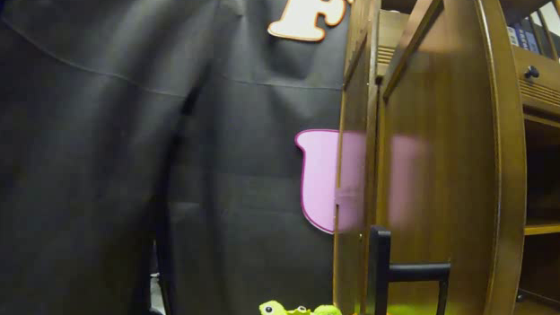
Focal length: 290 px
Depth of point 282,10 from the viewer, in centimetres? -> 74.8 centimetres
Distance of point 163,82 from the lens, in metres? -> 0.559 metres
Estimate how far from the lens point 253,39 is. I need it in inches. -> 28.1 inches
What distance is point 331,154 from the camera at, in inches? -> 25.6 inches
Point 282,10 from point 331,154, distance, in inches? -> 20.1 inches
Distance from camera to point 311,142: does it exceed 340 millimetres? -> yes
